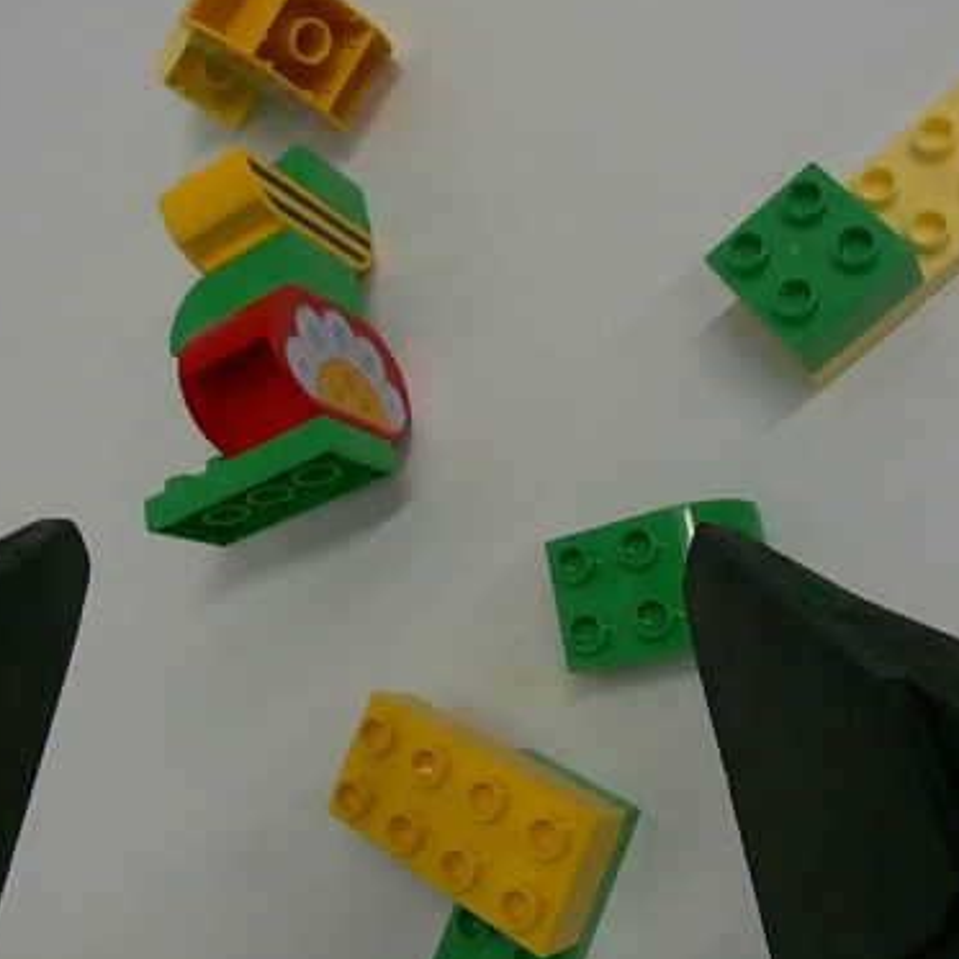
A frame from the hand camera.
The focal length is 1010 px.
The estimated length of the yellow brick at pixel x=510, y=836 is 65 mm.
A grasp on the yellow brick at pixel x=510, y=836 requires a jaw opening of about 33 mm.
